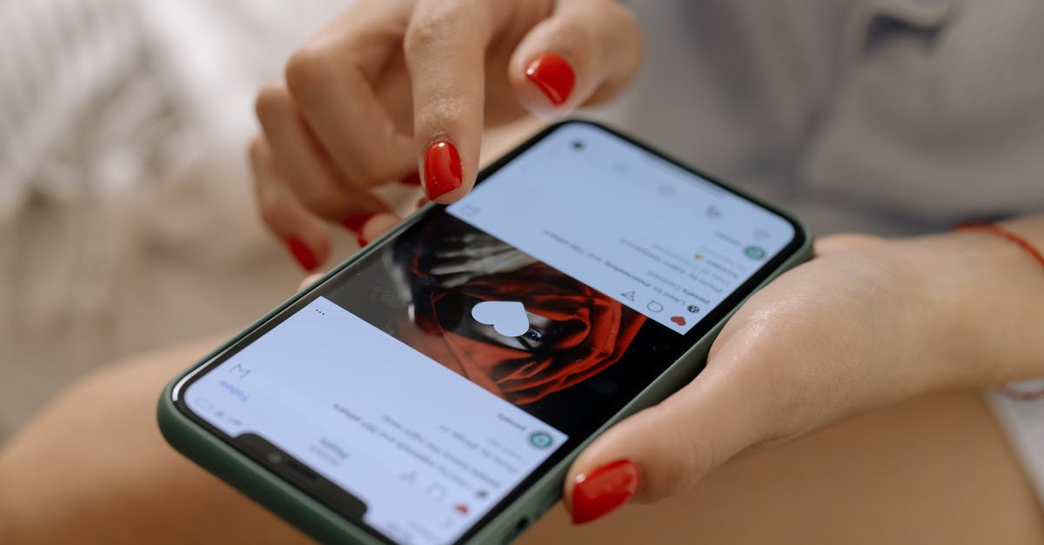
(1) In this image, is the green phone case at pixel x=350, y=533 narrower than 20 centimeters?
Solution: Yes
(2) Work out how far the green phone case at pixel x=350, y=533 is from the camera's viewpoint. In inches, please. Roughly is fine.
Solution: Maybe 13 inches.
